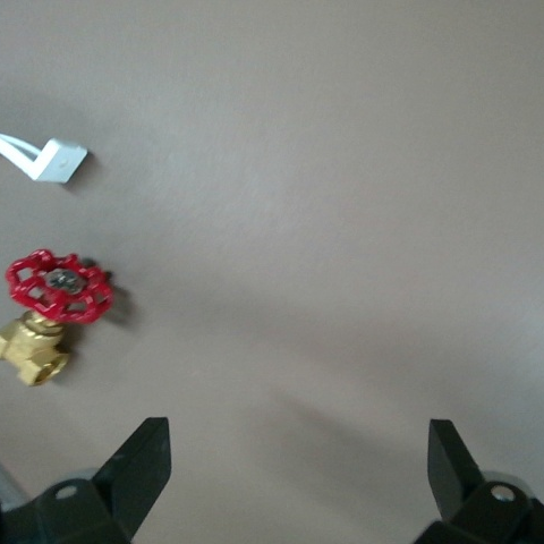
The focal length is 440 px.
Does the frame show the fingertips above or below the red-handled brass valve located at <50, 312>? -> below
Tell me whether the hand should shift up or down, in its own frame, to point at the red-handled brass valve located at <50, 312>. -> up
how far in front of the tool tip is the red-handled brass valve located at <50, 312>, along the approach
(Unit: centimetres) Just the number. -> 5.8
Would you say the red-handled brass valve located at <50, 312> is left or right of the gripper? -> left
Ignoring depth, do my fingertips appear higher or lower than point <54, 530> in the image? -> higher
